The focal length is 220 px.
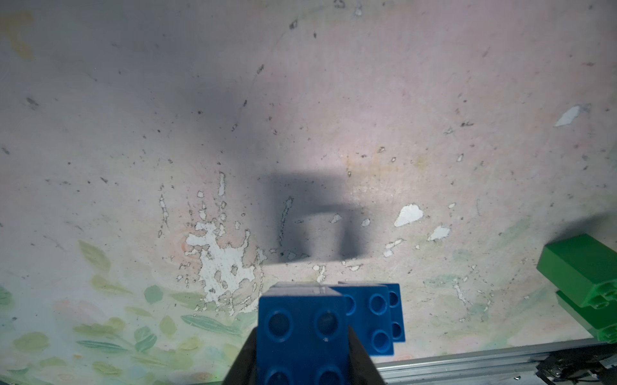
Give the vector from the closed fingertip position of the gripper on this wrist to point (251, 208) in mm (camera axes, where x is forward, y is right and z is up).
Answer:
(53, -34, 49)

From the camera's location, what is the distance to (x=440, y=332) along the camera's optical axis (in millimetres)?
263

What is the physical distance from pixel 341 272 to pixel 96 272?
201mm

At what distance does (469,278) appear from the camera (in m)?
0.206

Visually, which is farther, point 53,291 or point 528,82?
point 53,291

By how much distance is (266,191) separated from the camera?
141 millimetres

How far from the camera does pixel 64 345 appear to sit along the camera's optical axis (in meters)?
0.231

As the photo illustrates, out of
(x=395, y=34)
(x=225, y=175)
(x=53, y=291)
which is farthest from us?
(x=53, y=291)

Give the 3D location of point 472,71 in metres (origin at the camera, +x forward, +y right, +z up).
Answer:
(0.109, 0.086, 0.064)

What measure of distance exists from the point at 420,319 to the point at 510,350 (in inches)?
7.37

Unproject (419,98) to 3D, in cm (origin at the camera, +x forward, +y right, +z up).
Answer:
(11.5, 6.3, 5.4)

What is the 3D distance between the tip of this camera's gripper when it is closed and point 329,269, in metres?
0.096

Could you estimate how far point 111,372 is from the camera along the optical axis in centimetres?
27.3

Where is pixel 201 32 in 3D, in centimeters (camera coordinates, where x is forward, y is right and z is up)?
(9.5, -4.4, 7.2)

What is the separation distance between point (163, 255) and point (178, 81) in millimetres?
121

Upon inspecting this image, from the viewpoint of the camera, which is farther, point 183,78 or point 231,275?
point 231,275

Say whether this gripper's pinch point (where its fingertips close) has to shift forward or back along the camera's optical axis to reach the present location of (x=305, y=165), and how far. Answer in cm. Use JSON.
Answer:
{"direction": "forward", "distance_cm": 3.8}

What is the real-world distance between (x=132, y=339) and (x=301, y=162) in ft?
0.858

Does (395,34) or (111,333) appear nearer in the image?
(395,34)

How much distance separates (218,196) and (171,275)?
89mm

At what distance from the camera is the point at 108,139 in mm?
118

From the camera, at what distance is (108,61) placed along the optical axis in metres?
0.099

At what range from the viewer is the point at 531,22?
9.9 cm

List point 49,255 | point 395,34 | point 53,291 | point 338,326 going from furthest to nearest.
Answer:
point 53,291 > point 49,255 > point 395,34 > point 338,326

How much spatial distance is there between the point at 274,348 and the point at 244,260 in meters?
0.113

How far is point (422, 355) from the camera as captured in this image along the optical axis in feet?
0.975

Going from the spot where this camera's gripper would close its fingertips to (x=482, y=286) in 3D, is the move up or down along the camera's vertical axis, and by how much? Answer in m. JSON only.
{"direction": "down", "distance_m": 0.025}
